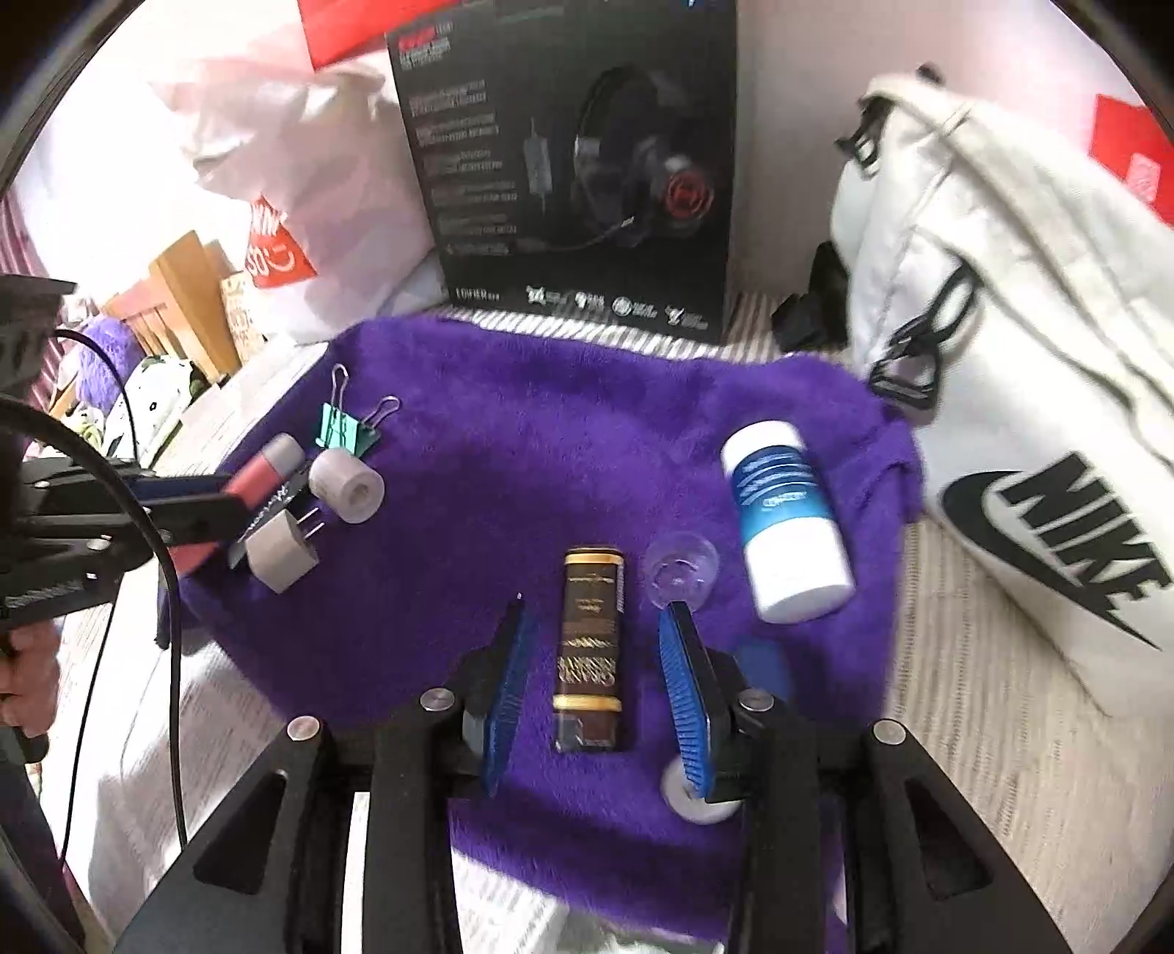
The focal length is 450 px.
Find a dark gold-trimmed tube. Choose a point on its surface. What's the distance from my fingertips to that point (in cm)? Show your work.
Where the fingertips would meet: pixel (599, 623), depth ~ 12.9 cm
Dark gold-trimmed tube: pixel (591, 646), depth ~ 15.2 cm
Forward = object depth - fingertip depth = 15.2 - 12.9 = 2.3 cm
Right of the fingertips ~ -0.3 cm
Down from the fingertips ~ 1.5 cm
Straight-line distance = sqrt(forward**2 + right**2 + down**2) = sqrt(2.3**2 + (-0.3)**2 + 1.5**2) = 2.8 cm
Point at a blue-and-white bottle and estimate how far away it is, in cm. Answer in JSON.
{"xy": [785, 529], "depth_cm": 14.6}
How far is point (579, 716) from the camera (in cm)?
13.8
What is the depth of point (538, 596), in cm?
17.6
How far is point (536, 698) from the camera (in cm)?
15.2
